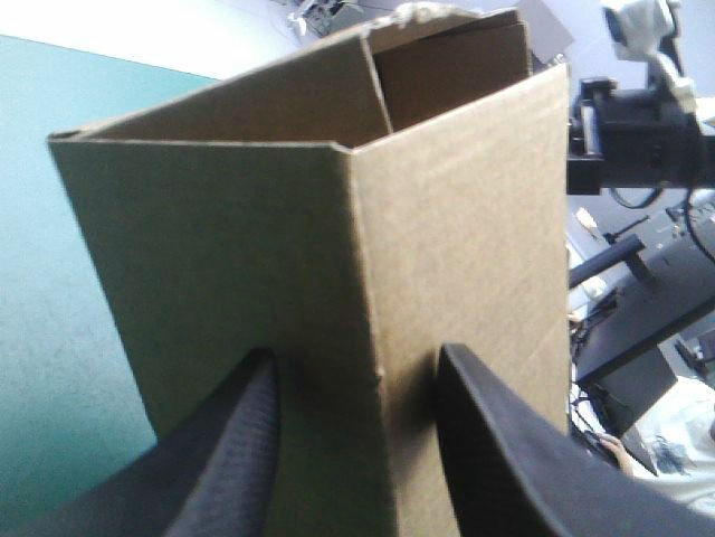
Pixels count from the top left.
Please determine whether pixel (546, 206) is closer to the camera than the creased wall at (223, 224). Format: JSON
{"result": false}

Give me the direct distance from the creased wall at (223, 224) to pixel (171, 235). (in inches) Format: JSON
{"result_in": 0.8}

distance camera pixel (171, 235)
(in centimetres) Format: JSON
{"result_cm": 12.8}

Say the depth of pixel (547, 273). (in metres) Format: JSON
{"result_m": 0.179}

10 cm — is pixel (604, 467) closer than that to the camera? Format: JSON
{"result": true}

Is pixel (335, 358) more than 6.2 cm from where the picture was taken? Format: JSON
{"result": true}

